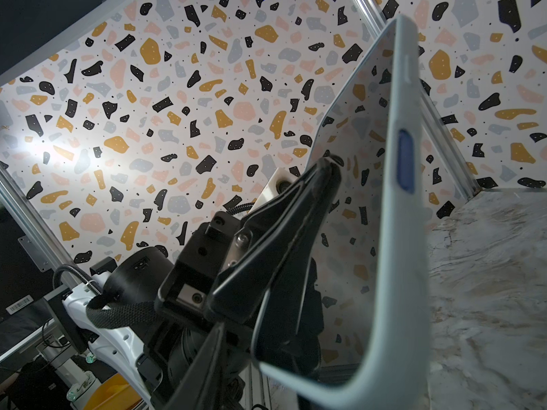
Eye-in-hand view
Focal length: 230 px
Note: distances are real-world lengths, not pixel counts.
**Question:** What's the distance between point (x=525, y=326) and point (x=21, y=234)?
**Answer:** 1.117 meters.

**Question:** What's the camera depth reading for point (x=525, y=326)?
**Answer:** 0.336 meters.

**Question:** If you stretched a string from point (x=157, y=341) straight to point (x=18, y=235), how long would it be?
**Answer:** 0.773 meters.

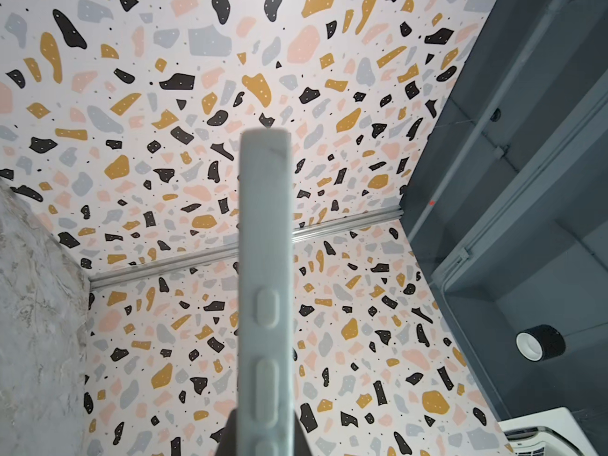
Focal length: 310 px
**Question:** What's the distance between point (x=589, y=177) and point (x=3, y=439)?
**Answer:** 3.038 meters.

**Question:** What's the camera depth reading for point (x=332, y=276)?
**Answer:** 0.932 meters.

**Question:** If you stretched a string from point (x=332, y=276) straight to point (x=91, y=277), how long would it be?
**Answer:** 0.673 meters.

